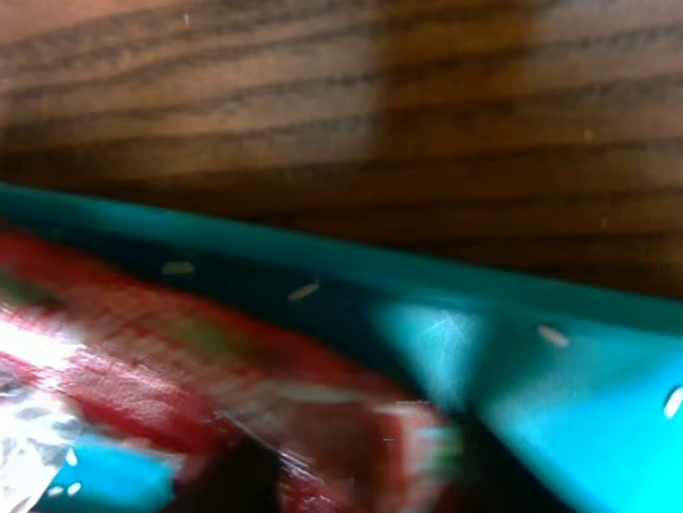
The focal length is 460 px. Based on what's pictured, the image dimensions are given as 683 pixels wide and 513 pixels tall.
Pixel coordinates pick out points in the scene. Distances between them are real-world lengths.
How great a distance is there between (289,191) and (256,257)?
0.014m

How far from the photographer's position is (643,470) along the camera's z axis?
0.280 feet

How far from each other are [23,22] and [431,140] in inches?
2.92

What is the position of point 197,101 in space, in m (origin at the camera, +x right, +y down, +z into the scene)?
(-0.025, -0.027, 0.083)

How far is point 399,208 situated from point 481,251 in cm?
1.7

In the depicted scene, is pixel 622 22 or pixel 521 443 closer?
pixel 622 22

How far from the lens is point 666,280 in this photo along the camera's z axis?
0.076 m

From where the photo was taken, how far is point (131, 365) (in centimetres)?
8.0

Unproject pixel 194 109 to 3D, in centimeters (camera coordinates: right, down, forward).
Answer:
(-2.6, -2.6, 8.4)

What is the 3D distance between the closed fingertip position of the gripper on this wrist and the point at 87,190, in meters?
0.074

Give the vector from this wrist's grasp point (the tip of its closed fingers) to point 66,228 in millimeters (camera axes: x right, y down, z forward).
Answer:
(-60, -39, 0)

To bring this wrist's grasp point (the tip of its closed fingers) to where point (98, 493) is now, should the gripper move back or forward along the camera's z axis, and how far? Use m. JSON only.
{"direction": "forward", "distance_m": 0.028}

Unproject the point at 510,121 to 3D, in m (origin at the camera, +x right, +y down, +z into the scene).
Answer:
(0.027, -0.022, 0.072)

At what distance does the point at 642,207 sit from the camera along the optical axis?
0.073 m

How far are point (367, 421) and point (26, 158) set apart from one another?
8.5 cm

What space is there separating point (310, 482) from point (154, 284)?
0.048 m

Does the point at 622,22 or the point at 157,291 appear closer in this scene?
the point at 622,22

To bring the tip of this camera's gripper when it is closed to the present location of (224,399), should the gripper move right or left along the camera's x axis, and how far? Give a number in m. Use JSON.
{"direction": "left", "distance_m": 0.025}

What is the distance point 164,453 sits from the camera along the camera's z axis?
85mm

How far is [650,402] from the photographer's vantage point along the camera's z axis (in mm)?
79

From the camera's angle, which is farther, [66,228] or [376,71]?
[66,228]

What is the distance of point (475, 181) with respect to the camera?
77 millimetres

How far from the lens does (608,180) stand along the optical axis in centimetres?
7.2

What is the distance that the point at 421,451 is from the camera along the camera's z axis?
3.07 inches

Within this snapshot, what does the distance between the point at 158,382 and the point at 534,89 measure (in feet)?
0.254
